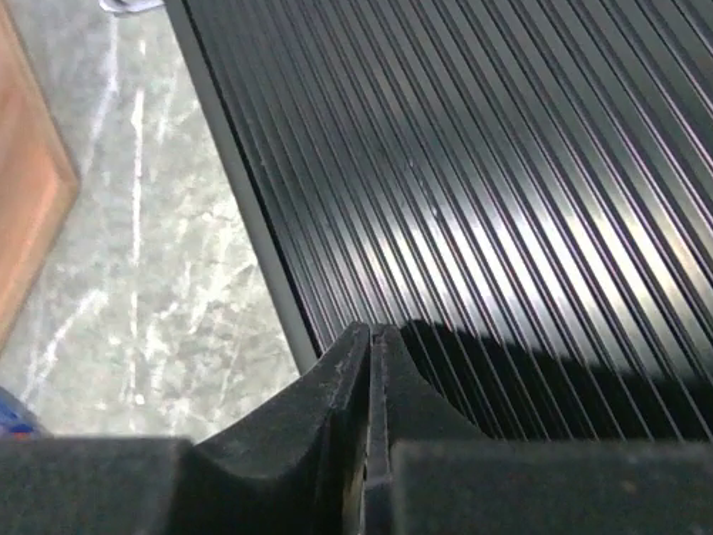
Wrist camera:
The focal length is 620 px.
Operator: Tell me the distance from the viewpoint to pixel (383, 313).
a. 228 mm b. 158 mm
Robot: b
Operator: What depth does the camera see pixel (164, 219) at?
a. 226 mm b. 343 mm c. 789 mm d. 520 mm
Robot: b
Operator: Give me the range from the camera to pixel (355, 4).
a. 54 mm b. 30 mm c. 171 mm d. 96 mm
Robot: c
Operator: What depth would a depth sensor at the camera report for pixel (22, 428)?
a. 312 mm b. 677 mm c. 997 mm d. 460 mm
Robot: d
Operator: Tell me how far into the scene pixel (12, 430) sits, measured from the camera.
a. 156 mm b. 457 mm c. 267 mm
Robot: b
